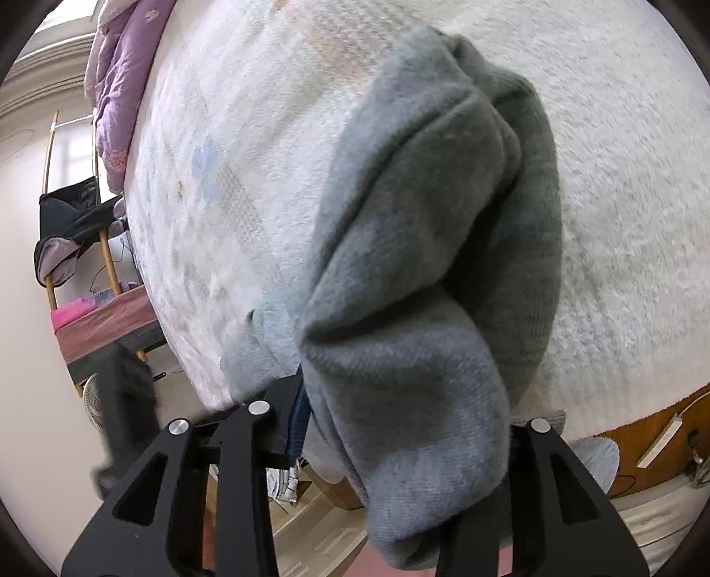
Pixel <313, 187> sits 249 millimetres from the camera.
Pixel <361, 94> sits 187 millimetres from the camera.
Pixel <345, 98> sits 196 millimetres from the camera.
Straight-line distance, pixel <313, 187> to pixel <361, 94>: 100 millimetres.
